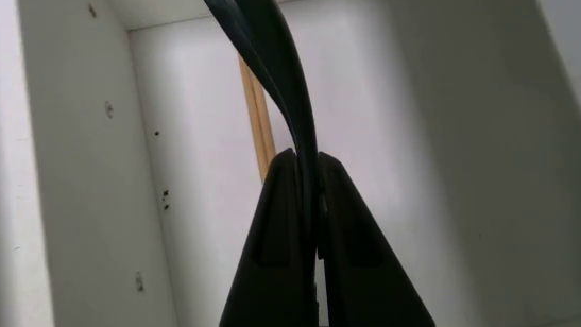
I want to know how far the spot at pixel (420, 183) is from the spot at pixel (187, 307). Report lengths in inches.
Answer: ~7.4 inches
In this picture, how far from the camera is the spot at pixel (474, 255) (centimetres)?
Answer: ~24.1 centimetres
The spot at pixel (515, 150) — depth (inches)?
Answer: ~10.1 inches
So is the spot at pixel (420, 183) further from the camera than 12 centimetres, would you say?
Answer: yes
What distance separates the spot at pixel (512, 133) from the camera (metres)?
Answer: ~0.260 metres
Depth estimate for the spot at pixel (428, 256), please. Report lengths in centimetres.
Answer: ~24.1 centimetres
